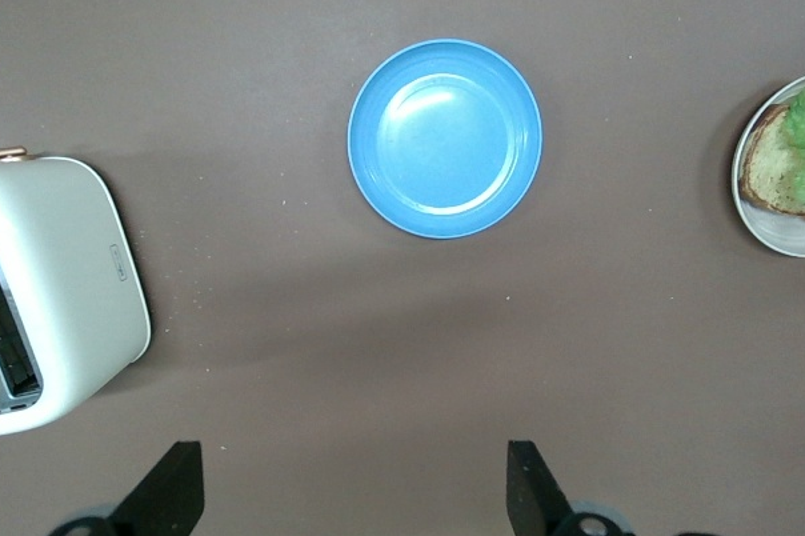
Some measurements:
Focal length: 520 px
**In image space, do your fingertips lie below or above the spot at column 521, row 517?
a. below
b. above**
b

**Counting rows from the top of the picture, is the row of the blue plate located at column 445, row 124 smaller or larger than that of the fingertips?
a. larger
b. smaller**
b

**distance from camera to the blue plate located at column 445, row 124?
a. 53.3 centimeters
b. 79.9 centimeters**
a

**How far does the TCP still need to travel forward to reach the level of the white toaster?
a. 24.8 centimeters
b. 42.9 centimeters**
a

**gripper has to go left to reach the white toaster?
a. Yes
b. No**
a

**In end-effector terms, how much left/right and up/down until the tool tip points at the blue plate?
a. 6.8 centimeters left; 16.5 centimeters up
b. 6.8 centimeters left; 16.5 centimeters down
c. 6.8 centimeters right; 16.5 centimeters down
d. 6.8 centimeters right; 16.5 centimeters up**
d

